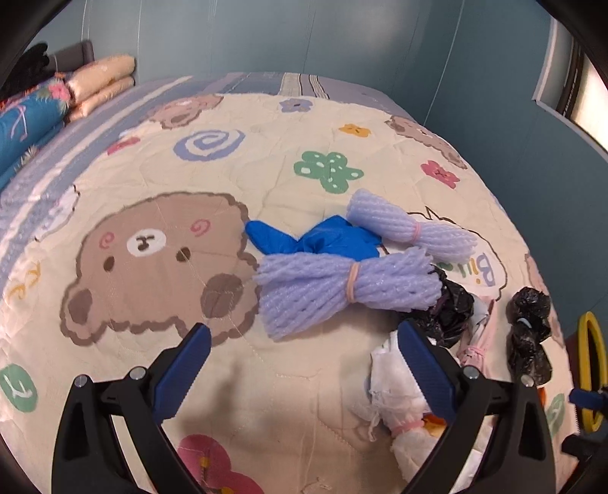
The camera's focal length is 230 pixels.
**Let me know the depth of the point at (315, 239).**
The point at (315, 239) sits about 202 millimeters away.

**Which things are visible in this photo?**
Two lavender mesh bundles, a crumpled blue item, black and white plastic bundles, a yellow and black ring-shaped object and folded fabrics are visible on or around a bear-patterned quilt, with gripper jaws in front.

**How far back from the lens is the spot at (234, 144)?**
Somewhere near 315 millimeters.

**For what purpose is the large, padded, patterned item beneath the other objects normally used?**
Covering a bed.

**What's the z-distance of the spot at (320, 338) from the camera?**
174 millimeters, roughly.

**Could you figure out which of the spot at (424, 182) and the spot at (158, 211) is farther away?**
It's the spot at (424, 182).

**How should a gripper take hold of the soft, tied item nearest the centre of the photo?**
Gently, around its tied middle.

